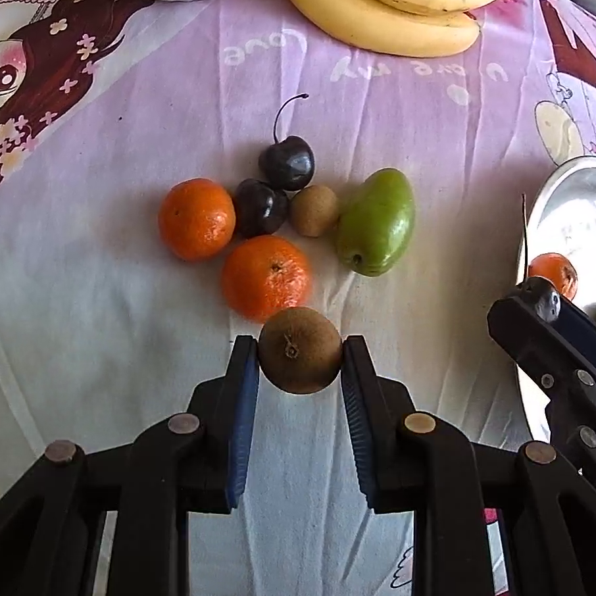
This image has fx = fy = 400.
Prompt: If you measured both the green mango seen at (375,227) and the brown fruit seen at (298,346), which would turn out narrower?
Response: brown fruit

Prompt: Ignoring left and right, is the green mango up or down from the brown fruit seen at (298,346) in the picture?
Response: up

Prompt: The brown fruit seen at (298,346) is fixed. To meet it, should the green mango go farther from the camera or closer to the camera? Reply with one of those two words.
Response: closer

